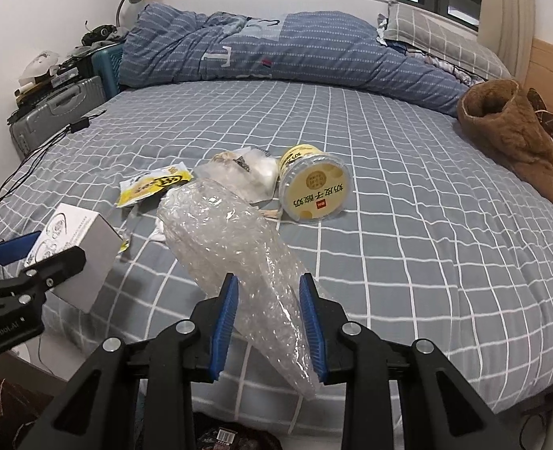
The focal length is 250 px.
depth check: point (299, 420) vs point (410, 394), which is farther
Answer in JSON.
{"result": "point (299, 420)"}
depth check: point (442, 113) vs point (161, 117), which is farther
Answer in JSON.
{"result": "point (442, 113)"}
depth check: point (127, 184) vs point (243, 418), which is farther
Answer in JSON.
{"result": "point (127, 184)"}
